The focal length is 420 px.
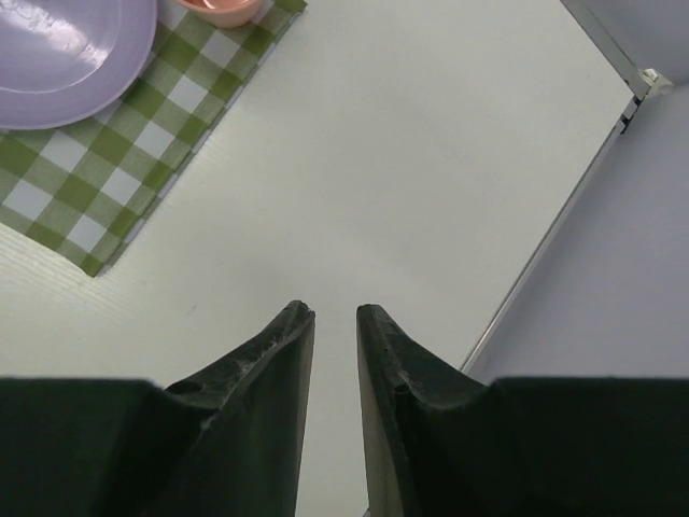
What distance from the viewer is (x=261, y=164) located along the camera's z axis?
15.29 inches

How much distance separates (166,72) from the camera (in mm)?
350

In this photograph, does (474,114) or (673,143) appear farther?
(673,143)

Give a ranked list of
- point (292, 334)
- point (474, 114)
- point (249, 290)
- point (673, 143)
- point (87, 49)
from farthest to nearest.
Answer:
point (673, 143), point (474, 114), point (249, 290), point (87, 49), point (292, 334)

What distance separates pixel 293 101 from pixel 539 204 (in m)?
0.31

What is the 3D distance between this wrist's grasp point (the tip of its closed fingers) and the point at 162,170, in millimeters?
267

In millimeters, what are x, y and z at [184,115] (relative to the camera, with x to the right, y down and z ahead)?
(-133, -118, 356)

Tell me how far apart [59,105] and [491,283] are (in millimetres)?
454

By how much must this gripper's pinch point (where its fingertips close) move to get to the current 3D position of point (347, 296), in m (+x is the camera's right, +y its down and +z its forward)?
(0.008, 0.024, 0.290)

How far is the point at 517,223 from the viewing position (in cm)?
49.2

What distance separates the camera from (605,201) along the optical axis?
0.53m

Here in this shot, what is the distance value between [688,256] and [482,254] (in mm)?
192

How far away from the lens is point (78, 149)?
1.113ft

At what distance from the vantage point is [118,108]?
13.52 inches

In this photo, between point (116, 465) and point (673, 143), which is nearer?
point (116, 465)

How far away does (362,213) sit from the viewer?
42.8 centimetres

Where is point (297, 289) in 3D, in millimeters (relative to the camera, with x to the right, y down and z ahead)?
(-44, 34, 420)

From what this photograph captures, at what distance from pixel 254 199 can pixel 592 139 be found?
1.346ft

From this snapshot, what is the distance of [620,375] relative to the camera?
398 mm

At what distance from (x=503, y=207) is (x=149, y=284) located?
381 mm

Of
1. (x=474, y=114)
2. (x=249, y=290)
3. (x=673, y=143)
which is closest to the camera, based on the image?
(x=249, y=290)

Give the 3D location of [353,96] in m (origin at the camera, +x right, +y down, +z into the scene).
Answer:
(0.011, -0.152, 0.404)

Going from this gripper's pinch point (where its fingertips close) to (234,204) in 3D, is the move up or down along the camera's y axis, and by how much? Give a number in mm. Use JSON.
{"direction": "up", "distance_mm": 65}

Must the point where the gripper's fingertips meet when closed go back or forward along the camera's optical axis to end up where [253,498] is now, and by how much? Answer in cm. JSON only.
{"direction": "back", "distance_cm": 8.4}

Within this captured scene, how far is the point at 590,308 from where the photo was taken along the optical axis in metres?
0.46

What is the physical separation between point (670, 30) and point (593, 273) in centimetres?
28.5

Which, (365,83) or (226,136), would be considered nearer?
(226,136)
